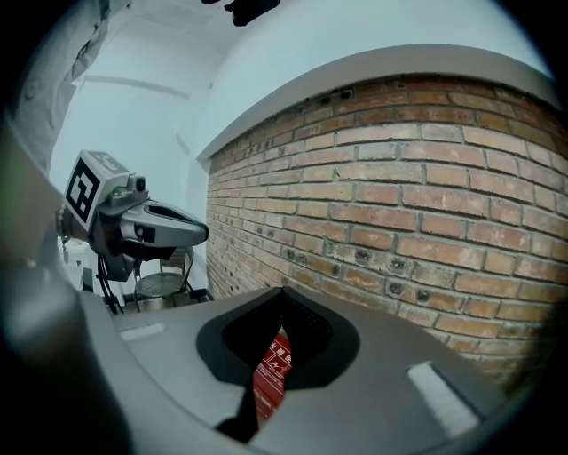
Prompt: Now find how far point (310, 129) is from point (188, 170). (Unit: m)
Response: 1.178m.

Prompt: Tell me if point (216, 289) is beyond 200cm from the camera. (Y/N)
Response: N.

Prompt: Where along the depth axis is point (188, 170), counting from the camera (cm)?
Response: 105.3cm.

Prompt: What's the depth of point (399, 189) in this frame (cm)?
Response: 26.5cm.

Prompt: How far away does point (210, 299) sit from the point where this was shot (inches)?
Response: 47.5in.

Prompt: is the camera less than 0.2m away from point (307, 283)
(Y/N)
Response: N.

